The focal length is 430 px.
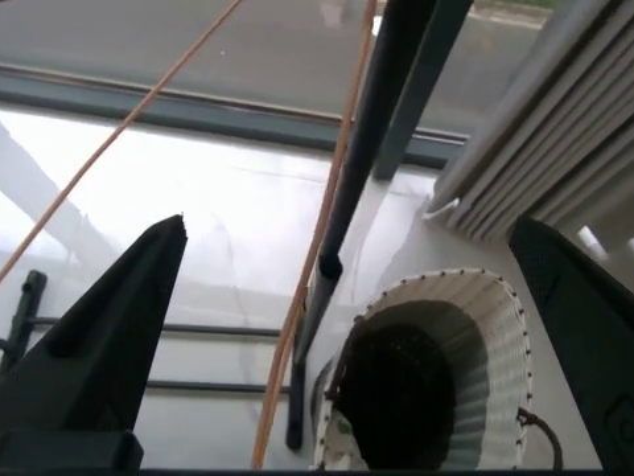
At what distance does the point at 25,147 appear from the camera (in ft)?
4.182

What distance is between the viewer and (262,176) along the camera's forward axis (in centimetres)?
131.9

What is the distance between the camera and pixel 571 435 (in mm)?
1133

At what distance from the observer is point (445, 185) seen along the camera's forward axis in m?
1.215

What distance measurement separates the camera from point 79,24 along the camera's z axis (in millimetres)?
1136

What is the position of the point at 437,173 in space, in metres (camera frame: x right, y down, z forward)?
(0.392, -0.208, 1.381)

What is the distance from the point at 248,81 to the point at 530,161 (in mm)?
801

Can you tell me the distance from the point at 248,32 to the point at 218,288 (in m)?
0.686

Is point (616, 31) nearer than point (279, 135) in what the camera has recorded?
Yes

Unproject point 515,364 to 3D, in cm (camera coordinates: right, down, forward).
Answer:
(36.0, 22.8, 77.1)

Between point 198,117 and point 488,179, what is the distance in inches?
34.02

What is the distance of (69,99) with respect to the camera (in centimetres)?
130.1

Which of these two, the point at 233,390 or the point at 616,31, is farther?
the point at 233,390

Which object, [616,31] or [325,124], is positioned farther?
[325,124]

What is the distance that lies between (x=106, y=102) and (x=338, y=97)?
2.355ft

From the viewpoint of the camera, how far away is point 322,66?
1190 mm

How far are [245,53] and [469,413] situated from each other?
1.055m

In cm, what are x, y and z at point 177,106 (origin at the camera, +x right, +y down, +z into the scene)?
(-43.3, -41.1, 132.6)

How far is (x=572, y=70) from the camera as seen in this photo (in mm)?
798

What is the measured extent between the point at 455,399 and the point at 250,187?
0.807m

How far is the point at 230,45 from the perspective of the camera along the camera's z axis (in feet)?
3.784
